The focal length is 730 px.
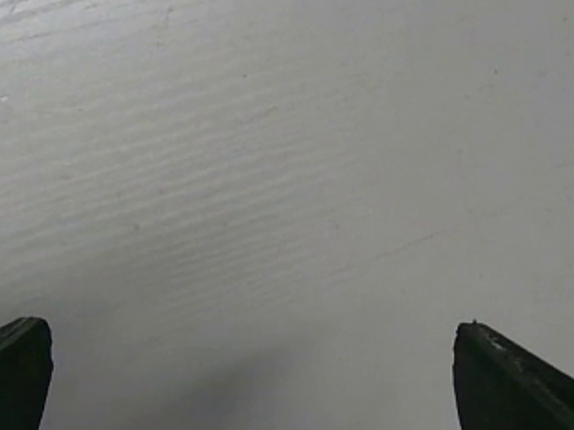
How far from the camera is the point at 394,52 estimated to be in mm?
255

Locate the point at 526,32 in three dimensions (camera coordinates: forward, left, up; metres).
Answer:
(0.271, -0.088, 0.067)

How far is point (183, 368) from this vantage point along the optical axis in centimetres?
24.6

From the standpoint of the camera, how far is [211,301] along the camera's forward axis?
0.808ft

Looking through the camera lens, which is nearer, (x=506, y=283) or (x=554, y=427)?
(x=554, y=427)

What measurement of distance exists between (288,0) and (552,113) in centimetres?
11.2

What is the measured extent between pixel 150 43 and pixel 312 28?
0.054 meters

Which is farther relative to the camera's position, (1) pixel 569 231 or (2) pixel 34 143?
(1) pixel 569 231

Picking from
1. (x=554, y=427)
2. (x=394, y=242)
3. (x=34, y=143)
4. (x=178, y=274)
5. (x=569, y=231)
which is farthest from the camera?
(x=569, y=231)

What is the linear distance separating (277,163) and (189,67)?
0.043 m

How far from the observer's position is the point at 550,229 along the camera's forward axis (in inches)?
11.29

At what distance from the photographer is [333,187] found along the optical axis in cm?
25.5

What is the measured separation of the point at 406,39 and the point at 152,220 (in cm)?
10.8

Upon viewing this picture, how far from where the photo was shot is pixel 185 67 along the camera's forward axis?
0.765ft

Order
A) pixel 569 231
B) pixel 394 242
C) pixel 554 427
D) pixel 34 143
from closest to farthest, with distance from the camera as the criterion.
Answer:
pixel 554 427, pixel 34 143, pixel 394 242, pixel 569 231

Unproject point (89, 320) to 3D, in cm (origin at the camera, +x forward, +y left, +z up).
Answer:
(23.4, 6.5, -3.4)

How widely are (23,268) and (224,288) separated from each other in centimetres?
6.6

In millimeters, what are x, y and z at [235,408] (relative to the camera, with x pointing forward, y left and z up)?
(255, 18, -69)

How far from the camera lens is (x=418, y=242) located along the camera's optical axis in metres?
0.268

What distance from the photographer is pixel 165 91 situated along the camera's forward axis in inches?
9.14

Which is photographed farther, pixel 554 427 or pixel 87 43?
pixel 87 43

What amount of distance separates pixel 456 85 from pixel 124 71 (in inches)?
4.63

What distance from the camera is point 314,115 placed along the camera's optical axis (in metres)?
0.249
